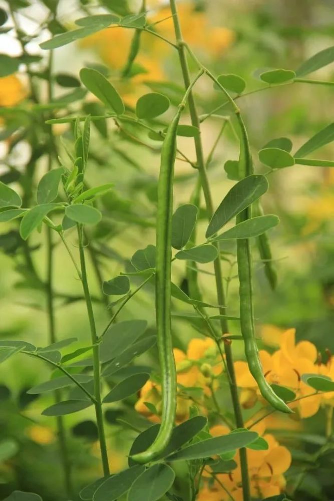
What is the longest measurement of the green leaf at (215, 446)? Roughly is fine. Answer: 4 centimeters.
What's the camera depth reading for the long curved seed pod at (165, 292)? Roughly is fine. Answer: 42 centimeters.
Quick check: how far is the green leaf at (215, 446) from the sunlit leaf at (249, 228)? Roughly is fine. Answer: 9 centimeters.
Need to know how long the sunlit leaf at (249, 228) is before moving on. Roughly is fine. Answer: 3 centimeters.
